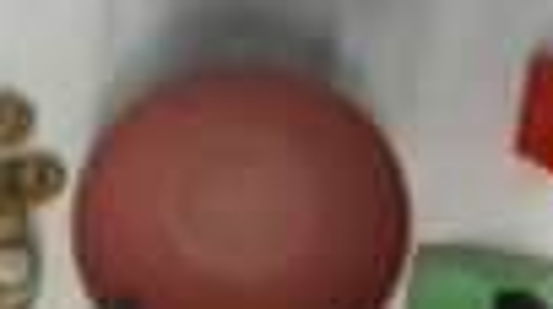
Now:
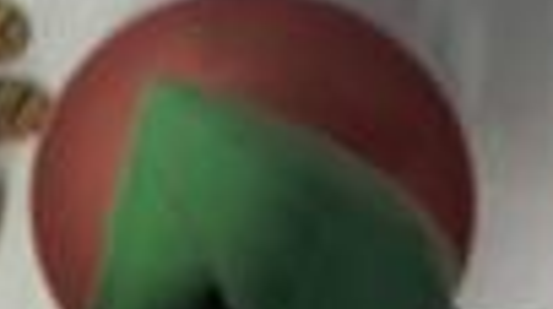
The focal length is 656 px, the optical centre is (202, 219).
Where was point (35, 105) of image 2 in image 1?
[53, 173]
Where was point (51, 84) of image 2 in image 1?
[61, 151]
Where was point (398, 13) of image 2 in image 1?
[325, 43]
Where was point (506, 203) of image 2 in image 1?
[437, 171]
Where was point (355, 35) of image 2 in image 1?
[297, 83]
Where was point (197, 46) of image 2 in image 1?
[177, 108]
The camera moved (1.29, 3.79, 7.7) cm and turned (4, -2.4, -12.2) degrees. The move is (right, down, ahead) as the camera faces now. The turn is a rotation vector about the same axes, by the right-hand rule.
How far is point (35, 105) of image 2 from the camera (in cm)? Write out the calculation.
Same point in image 1: (53, 173)
Lens distortion: small
With the camera's turn undone = (53, 173) rotated by (-4, 2.4, 12.2) degrees = (90, 192)
Shift in y = 192 - 105 = 87 px
Pixels from centre = 192 - 219 = -27 px
Depth = (focal length × move down - pixels from centre × move ahead) / shift = (656 × 3.79 - (-27) × 7.7) / 87 = (2486.24 - (-207.9)) / 87 = 2694.14 / 87 = 31.0 cm
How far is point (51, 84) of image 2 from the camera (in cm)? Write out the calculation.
Same point in image 1: (61, 151)
Lens distortion: small
With the camera's turn undone = (61, 151) rotated by (-4, 2.4, 12.2) degrees = (103, 172)
Shift in y = 172 - 84 = 88 px
Pixels from centre = 172 - 219 = -47 px
Depth = (focal length × move down - pixels from centre × move ahead) / shift = (656 × 3.79 - (-47) × 7.7) / 88 = (2486.24 - (-361.9)) / 88 = 2848.14 / 88 = 32.4 cm
